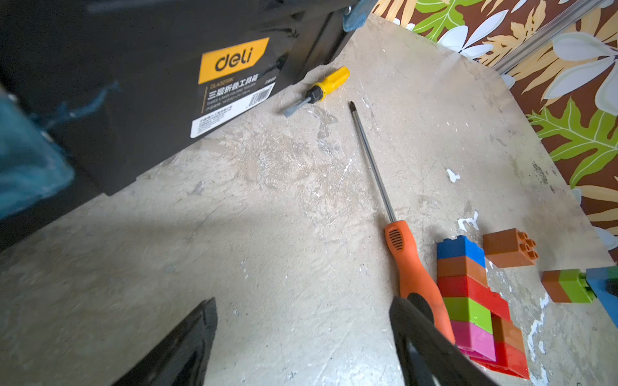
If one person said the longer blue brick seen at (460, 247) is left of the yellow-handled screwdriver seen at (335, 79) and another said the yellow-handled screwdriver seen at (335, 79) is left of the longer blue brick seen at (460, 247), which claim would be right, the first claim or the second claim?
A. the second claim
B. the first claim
A.

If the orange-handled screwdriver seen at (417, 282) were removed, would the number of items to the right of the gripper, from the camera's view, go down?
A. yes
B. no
A.

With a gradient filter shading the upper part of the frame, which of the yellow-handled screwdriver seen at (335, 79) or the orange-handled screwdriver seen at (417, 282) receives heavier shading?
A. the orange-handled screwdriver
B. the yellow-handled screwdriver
B.

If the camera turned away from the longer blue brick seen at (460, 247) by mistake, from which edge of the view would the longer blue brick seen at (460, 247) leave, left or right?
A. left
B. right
B.

